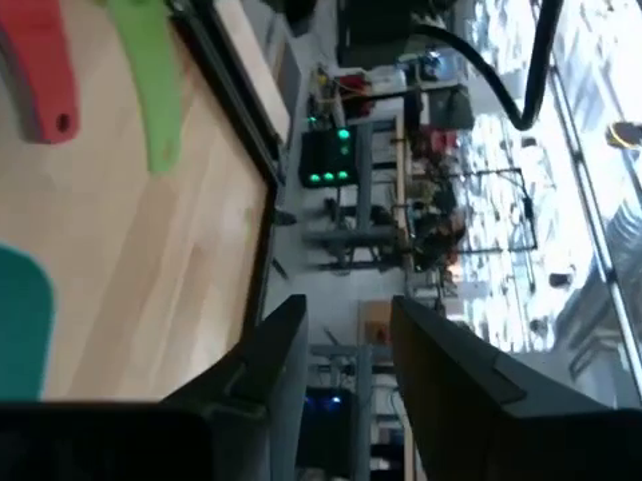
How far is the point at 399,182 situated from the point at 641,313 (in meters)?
2.386

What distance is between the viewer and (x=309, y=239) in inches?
148.72

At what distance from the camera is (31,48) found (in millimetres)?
212

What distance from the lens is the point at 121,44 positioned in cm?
37.2

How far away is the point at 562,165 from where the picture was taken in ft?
14.108

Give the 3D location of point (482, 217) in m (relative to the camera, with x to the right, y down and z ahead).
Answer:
(1.559, -0.229, 4.221)

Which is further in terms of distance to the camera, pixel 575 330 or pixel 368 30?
pixel 575 330

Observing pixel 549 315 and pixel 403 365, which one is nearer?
pixel 403 365

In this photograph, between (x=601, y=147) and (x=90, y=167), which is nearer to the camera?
(x=90, y=167)

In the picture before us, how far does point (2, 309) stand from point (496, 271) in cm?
442.7

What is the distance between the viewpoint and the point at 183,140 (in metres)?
0.464

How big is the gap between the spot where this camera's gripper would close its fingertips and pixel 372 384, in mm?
3029

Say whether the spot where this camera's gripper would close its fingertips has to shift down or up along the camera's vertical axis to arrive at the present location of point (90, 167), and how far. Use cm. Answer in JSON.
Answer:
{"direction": "up", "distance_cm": 7.6}

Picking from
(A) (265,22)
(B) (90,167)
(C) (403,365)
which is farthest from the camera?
(A) (265,22)

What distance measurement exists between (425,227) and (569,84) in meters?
2.427

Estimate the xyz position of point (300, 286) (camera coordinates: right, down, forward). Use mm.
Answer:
(-172, 372, 3491)

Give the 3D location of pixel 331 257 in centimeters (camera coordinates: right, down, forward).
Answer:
(9.2, 16.1, 419.9)

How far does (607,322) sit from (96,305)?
4.644m

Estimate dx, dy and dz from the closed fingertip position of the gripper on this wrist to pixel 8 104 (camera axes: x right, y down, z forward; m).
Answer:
(-0.208, -0.106, 0.158)

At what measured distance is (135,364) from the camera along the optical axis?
0.367m

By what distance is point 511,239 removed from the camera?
4157 millimetres

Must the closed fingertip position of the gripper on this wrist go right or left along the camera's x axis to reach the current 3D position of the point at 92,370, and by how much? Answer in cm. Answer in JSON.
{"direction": "left", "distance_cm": 18.1}

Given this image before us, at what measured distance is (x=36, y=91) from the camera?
219 millimetres

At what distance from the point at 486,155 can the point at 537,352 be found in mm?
1955

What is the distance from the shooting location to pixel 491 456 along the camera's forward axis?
0.201 ft

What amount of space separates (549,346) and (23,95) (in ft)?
15.270

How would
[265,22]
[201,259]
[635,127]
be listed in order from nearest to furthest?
[201,259], [265,22], [635,127]
